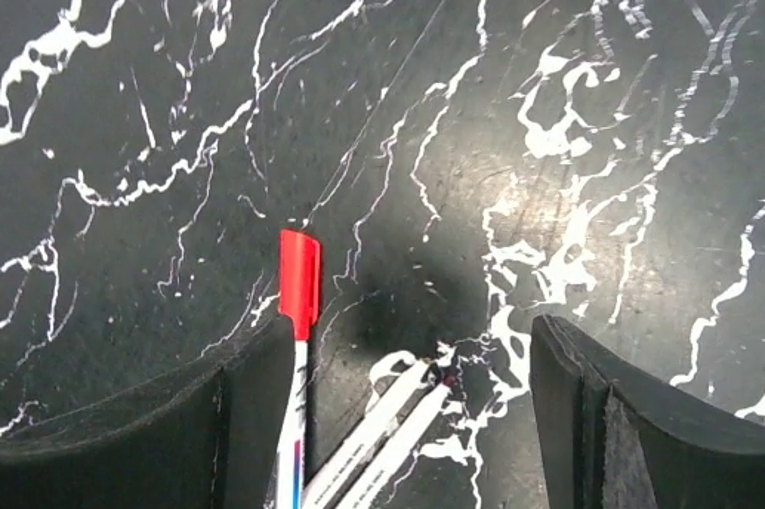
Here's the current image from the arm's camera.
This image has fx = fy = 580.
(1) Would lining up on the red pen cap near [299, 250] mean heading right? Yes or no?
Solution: No.
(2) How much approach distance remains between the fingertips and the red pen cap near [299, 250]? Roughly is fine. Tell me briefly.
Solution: Something like 6 cm.
